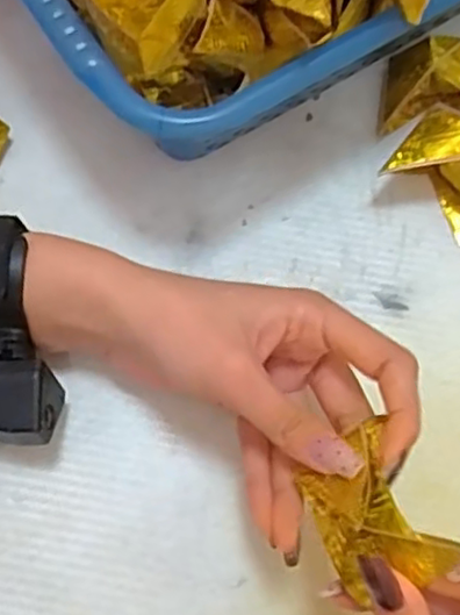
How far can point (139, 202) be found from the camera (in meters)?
0.388

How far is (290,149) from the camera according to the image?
40.5 cm

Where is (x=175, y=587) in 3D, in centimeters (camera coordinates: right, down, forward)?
(-2.3, 12.1, 33.1)

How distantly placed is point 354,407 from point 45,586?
0.503 ft

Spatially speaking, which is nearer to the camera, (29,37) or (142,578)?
(142,578)

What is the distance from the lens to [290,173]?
0.399 metres

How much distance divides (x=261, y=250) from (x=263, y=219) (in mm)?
17

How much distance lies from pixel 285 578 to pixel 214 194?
0.187 meters

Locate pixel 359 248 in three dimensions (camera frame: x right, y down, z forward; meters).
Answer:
(0.066, -0.030, 0.386)

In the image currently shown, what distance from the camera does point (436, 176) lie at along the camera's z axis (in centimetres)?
39.7

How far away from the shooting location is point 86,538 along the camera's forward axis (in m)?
0.335

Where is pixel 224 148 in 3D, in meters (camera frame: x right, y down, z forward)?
(-0.003, -0.083, 0.394)

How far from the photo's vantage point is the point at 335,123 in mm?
410

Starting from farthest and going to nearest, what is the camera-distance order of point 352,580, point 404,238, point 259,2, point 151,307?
1. point 404,238
2. point 259,2
3. point 151,307
4. point 352,580

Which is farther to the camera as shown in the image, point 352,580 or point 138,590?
point 138,590

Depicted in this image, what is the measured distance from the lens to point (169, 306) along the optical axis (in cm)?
30.4

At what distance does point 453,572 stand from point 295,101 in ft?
0.822

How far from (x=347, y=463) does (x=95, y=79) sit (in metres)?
0.184

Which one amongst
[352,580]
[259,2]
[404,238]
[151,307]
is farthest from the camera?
[404,238]

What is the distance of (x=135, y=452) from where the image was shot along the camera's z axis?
348 millimetres

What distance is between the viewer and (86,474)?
1.131ft

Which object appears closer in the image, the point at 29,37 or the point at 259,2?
the point at 259,2

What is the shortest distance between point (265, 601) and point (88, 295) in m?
0.152
